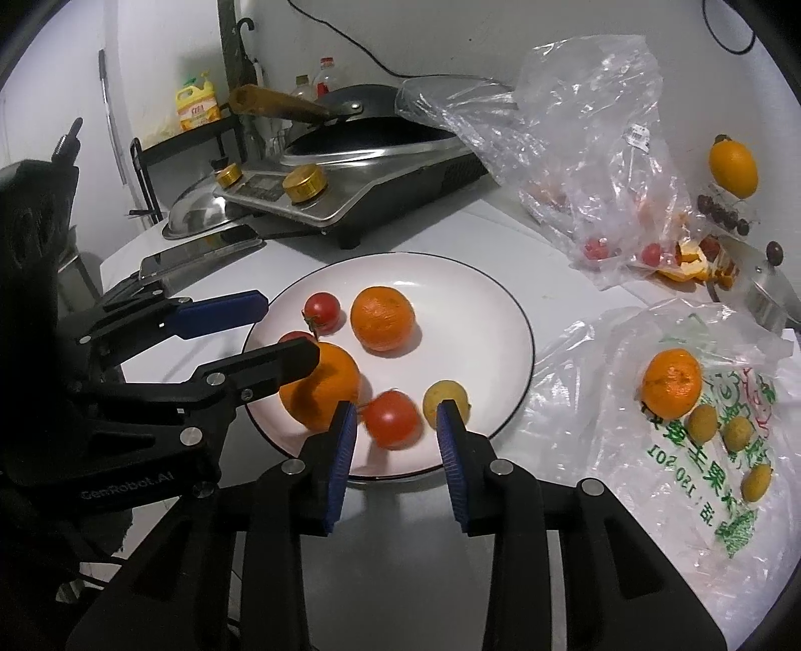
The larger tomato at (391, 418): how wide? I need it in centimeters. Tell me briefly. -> Width-wise, the larger tomato at (391, 418) comes in at 2.7 centimeters.
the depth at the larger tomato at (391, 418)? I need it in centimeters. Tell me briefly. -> Along the camera's viewing axis, the larger tomato at (391, 418) is 14.0 centimeters out.
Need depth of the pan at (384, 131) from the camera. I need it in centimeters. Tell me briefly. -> The distance between the lens and the pan at (384, 131) is 36.0 centimeters.
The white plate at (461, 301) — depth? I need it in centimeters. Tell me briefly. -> Relative to the camera, the white plate at (461, 301) sits at a depth of 21.5 centimeters.
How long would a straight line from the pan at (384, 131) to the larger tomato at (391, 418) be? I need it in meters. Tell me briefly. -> distance from the pan at (384, 131) to the larger tomato at (391, 418) is roughly 0.381 meters
